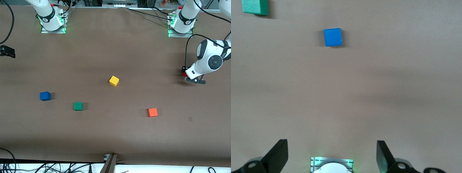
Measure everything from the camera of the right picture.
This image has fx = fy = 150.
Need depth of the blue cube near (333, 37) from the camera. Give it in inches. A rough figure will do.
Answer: 18 inches
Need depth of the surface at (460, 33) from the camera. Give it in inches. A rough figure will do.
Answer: 20 inches
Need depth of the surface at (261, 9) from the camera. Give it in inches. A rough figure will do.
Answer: 17 inches
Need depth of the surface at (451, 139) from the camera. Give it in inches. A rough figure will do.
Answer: 27 inches
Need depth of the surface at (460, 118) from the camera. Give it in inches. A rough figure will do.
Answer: 25 inches
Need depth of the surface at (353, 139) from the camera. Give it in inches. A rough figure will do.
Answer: 26 inches
